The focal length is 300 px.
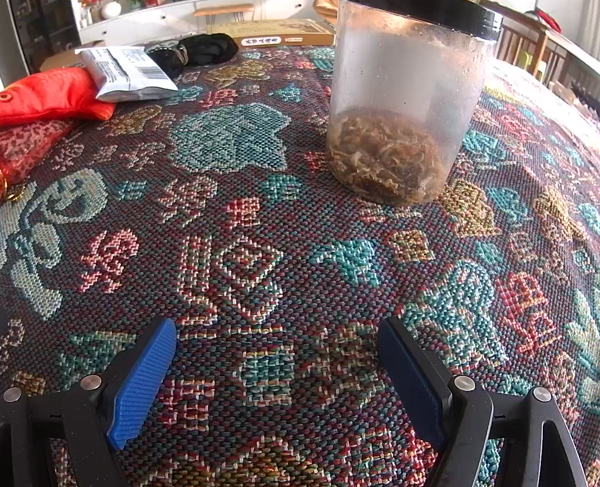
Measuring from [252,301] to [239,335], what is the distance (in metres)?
0.016

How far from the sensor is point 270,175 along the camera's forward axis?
0.577 feet

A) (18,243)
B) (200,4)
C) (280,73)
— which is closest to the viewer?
(18,243)

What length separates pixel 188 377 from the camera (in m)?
0.103

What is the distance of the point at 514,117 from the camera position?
28.1 centimetres

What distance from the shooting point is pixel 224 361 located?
10.9cm

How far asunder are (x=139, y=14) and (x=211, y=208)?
2.902 metres

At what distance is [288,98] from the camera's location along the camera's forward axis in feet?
0.794

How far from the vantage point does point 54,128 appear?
0.187m

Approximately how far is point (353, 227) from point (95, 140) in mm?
221

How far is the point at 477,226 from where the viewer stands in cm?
16.0

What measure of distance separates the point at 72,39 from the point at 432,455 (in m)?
3.445

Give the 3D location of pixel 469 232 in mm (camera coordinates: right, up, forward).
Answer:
(99, 6, 157)

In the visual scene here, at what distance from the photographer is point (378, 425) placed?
0.096m

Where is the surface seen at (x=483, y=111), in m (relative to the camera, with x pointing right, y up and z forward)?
(0.211, 0.146, 0.272)

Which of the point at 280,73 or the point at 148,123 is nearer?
the point at 148,123

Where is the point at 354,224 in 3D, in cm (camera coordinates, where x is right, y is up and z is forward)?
(2.8, 1.0, 15.6)

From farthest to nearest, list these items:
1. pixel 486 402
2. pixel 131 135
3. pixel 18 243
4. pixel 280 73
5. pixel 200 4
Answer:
1. pixel 200 4
2. pixel 280 73
3. pixel 131 135
4. pixel 18 243
5. pixel 486 402

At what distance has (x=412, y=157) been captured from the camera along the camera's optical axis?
0.145 m

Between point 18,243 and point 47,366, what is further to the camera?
point 18,243

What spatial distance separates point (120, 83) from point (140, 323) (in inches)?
8.27

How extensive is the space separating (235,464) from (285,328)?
2.29 inches

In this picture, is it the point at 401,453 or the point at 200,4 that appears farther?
the point at 200,4
